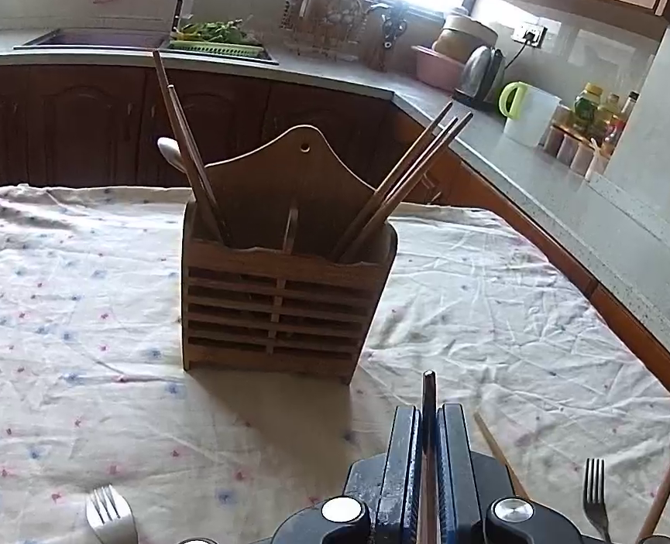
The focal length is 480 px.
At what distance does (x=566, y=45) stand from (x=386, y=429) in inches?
60.89

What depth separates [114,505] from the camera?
24.3 centimetres

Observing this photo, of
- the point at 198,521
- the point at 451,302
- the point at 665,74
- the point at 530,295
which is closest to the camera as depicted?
the point at 198,521

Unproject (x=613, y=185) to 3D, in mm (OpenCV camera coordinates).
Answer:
(628, -209, 950)

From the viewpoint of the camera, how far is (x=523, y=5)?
1.580 meters

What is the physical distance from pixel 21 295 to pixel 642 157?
111.4cm

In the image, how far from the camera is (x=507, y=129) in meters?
1.203

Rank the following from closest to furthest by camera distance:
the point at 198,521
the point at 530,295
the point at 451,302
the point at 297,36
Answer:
the point at 198,521, the point at 451,302, the point at 530,295, the point at 297,36

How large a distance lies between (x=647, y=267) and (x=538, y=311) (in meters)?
0.279

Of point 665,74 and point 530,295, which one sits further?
point 665,74

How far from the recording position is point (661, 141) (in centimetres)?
82.0

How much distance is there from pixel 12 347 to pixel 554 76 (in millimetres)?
1659

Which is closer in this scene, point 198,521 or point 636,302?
point 198,521

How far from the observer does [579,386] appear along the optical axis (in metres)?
0.448

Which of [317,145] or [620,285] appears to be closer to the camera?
[317,145]

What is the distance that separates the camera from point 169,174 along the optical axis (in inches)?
51.89

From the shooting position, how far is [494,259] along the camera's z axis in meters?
0.651

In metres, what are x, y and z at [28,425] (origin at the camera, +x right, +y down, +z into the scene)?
(-0.223, 0.102, 0.276)

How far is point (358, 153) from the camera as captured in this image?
142.0 cm

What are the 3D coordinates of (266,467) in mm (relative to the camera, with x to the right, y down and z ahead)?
(-51, 131, 304)

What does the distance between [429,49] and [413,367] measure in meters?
1.522

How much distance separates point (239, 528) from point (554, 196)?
0.799 metres

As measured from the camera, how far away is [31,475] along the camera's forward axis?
24.6cm
